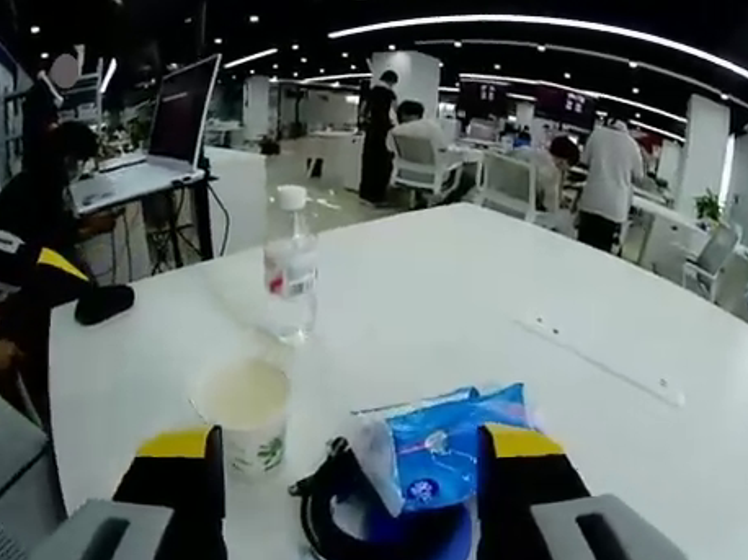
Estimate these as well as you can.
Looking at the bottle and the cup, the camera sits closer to the cup.
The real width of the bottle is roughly five centimetres.
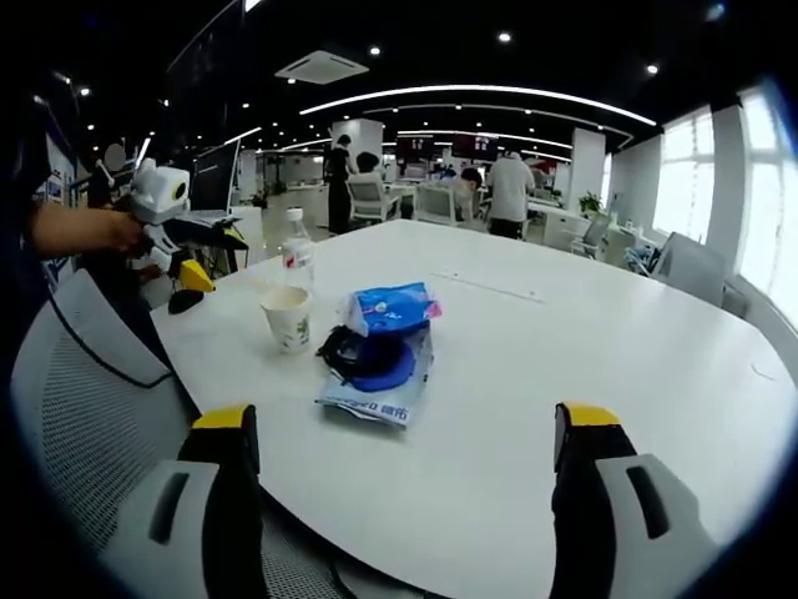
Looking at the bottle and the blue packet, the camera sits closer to the blue packet.
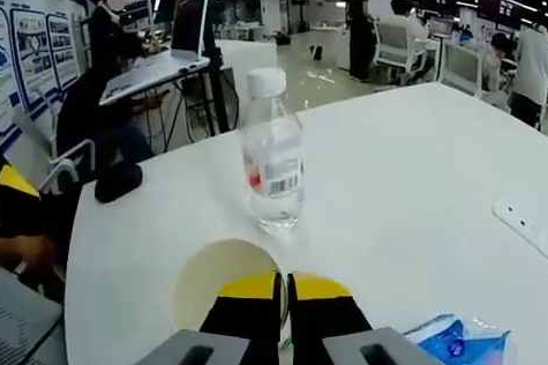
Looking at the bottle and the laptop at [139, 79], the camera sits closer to the bottle.
